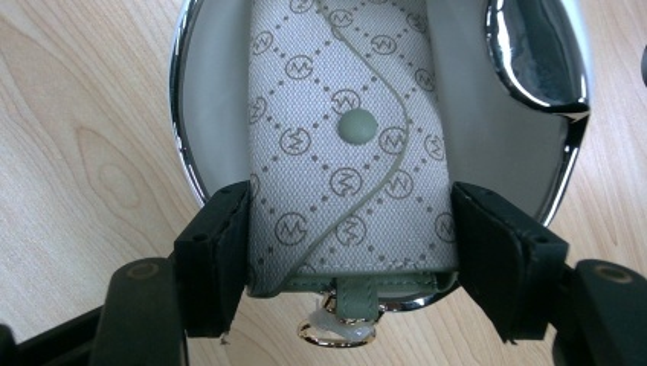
Q: What's the range from the camera to the patterned pouch at 336,144?
A: about 0.083m
Q: What's the camera depth reading for the spot at 617,229?
A: about 0.266m
Q: what depth is the spot at 174,121 at
A: about 0.102m
Q: Looking at this photo, what's the depth of the spot at 435,197?
A: about 0.086m
Q: Tell me if the chrome-rimmed dish at 186,115 is nearer to the camera than 0.05m.
A: no
Q: closest to cam between the spot at 540,128 and the spot at 182,192?
A: the spot at 540,128
Q: How much is the distance from the chrome-rimmed dish at 186,115 to the spot at 540,128?
A: about 0.109m
